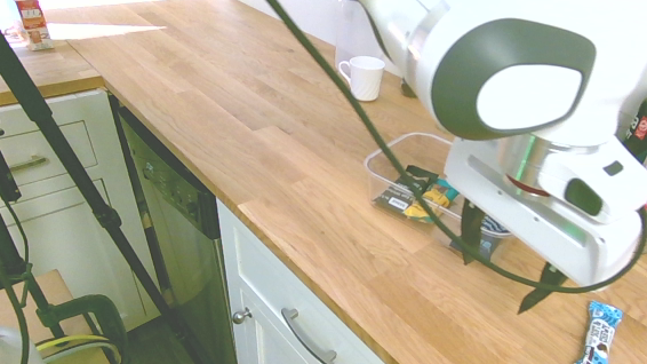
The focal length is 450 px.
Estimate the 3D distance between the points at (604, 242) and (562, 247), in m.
0.047
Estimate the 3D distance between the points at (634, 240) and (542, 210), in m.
0.077
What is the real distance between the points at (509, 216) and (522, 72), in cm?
19.9
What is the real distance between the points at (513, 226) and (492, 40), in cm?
22.2
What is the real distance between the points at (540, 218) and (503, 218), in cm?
4.4
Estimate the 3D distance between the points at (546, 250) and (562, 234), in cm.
2.7
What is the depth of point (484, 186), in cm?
45.4
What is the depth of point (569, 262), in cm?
39.9
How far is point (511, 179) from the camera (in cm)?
40.5
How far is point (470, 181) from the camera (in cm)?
46.9
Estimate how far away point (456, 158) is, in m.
0.474
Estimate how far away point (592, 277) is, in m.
0.384
